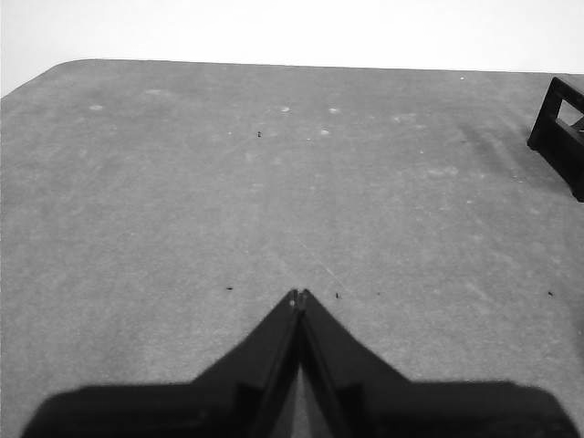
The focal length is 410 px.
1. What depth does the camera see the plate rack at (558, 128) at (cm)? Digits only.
43.1
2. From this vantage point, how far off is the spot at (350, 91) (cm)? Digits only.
61.3
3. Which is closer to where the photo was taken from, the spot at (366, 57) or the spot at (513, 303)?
spot at (513, 303)
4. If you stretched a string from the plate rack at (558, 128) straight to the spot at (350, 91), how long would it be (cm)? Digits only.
28.1
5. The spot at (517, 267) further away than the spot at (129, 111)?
Nope
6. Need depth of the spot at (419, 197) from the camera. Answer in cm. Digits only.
38.3
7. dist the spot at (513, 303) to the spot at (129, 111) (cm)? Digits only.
47.4
